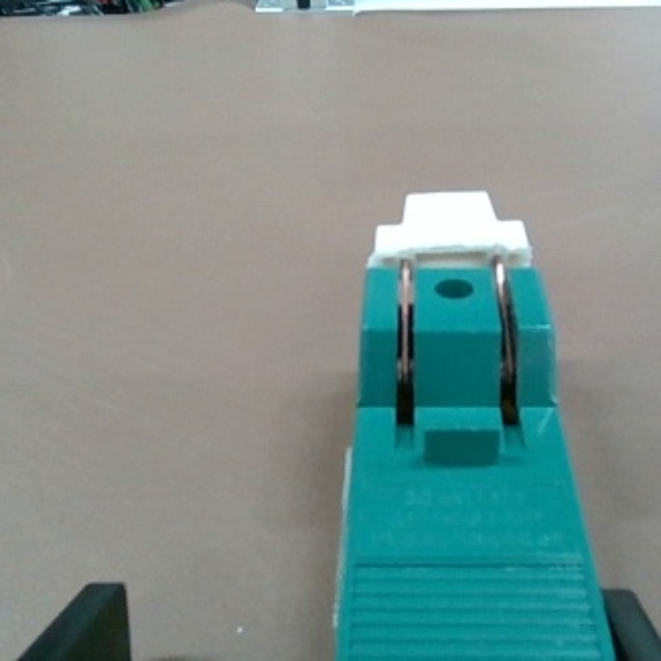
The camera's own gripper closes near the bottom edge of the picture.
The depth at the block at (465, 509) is 14.2 cm.
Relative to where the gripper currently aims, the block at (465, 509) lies 2.1 cm to the right and 3.2 cm up.
